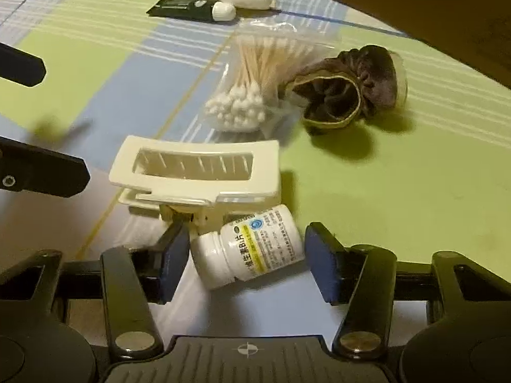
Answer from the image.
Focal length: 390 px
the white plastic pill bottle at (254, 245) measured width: 25 mm.
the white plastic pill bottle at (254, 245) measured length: 46 mm.
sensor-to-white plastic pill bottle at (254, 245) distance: 155 mm.
